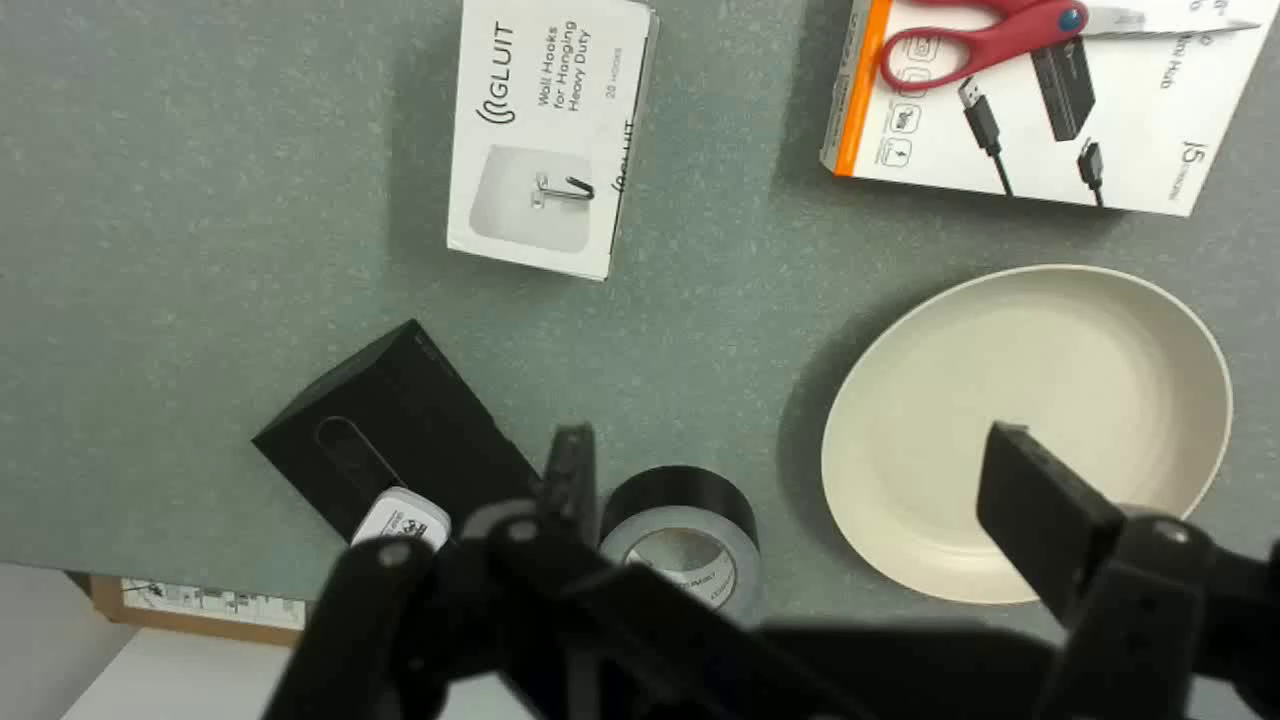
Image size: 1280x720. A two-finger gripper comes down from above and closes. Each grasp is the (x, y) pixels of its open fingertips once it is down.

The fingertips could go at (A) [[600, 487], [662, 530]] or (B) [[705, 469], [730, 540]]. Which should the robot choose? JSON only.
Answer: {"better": "A", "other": "finger_hits_object"}

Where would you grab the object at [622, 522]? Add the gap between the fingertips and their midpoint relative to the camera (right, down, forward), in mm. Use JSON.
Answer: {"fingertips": [[697, 539], [726, 465]], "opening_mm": 66, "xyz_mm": [48, 99, 518]}

